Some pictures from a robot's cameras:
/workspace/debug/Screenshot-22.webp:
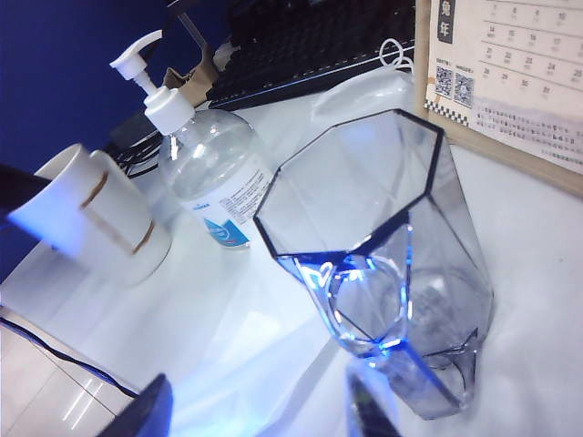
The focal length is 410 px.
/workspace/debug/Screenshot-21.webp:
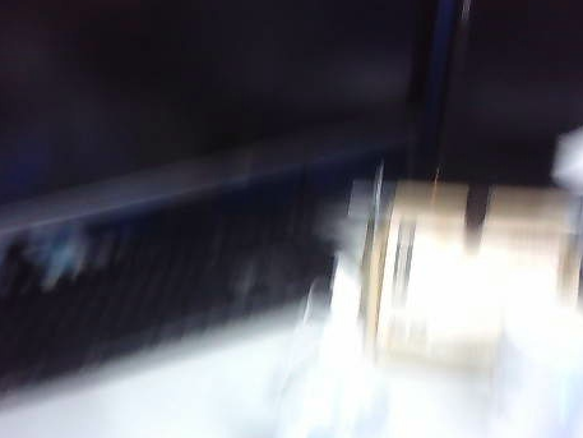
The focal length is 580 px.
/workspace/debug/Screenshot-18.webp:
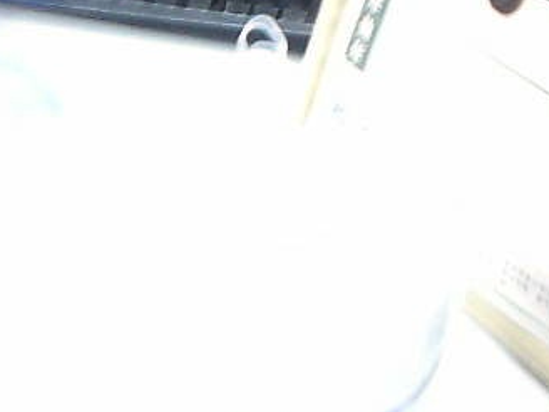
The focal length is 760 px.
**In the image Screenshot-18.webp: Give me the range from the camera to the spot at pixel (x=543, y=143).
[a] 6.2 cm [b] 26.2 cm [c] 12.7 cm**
[b] 26.2 cm

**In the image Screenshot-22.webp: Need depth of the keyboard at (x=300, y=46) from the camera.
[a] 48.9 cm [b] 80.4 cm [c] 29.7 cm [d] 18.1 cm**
[a] 48.9 cm

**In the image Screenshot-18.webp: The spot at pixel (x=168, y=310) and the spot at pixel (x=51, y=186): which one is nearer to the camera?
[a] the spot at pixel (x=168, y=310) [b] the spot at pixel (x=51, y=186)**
[a] the spot at pixel (x=168, y=310)

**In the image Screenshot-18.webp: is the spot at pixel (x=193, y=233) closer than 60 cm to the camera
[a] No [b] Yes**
[b] Yes

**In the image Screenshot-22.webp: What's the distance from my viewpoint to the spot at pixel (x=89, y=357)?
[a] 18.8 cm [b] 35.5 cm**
[b] 35.5 cm

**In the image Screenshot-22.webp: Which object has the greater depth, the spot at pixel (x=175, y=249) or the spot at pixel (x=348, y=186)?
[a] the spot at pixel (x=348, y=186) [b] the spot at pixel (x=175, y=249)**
[b] the spot at pixel (x=175, y=249)

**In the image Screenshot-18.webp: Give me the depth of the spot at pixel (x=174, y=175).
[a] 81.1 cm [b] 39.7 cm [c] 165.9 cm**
[b] 39.7 cm

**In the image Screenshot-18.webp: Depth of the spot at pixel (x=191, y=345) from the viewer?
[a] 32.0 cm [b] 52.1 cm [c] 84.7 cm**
[a] 32.0 cm

